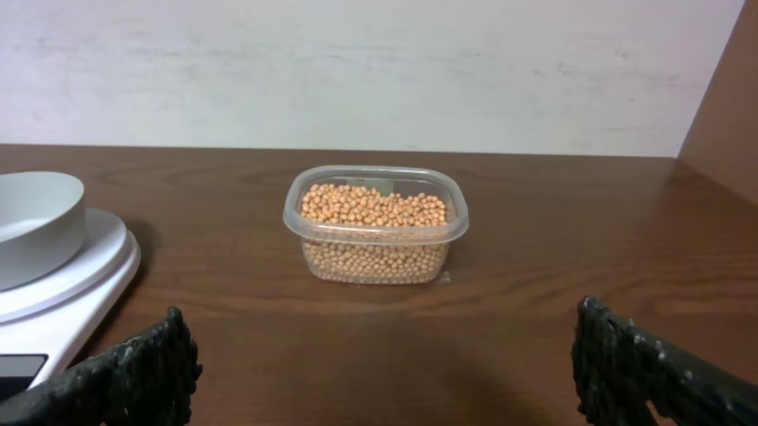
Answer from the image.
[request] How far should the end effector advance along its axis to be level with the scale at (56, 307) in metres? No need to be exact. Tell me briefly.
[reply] Estimated 0.16 meters.
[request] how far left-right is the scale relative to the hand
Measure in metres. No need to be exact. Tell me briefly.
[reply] 0.24 meters to the left or so.
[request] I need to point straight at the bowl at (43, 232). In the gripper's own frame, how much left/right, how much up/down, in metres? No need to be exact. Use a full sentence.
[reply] It's 0.24 meters to the left and 0.06 meters down in the gripper's frame.
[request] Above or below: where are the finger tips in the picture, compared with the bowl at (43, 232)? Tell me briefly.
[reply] The finger tips appear below the bowl at (43, 232) in the picture.
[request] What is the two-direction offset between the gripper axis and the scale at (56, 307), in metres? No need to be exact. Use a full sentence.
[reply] It's 0.24 meters to the left and 0.11 meters down in the gripper's frame.
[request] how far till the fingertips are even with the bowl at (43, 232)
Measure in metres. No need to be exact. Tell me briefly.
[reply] About 0.17 meters along the axis.
